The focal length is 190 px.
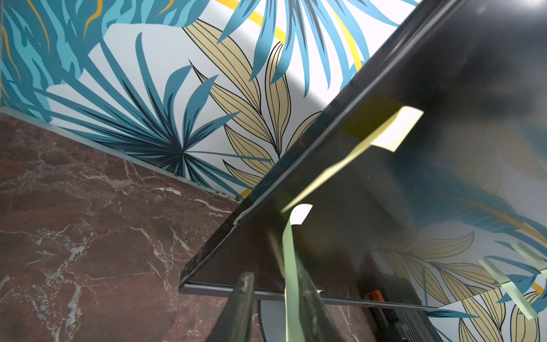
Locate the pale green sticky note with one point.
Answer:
(289, 251)

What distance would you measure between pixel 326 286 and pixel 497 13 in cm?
23.2

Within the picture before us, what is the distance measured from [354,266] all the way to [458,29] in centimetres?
18.5

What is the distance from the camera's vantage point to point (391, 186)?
11.2cm

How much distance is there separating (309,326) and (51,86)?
0.537 metres

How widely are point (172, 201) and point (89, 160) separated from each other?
16.1cm

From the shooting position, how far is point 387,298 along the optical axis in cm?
30.6

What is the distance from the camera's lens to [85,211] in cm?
30.5

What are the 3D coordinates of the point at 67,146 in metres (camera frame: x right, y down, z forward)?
(-0.378, -0.040, 0.351)

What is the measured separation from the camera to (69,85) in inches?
13.82

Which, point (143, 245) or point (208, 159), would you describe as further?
point (208, 159)

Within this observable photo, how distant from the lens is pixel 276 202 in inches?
4.20

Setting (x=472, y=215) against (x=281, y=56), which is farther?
(x=281, y=56)

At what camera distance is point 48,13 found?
29.4cm

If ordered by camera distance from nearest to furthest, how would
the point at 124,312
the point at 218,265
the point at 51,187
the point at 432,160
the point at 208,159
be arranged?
1. the point at 432,160
2. the point at 218,265
3. the point at 124,312
4. the point at 51,187
5. the point at 208,159

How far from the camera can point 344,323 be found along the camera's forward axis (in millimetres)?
501

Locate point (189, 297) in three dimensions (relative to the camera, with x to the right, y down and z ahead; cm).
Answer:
(-13.9, 19.8, 31.7)

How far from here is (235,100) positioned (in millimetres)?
421
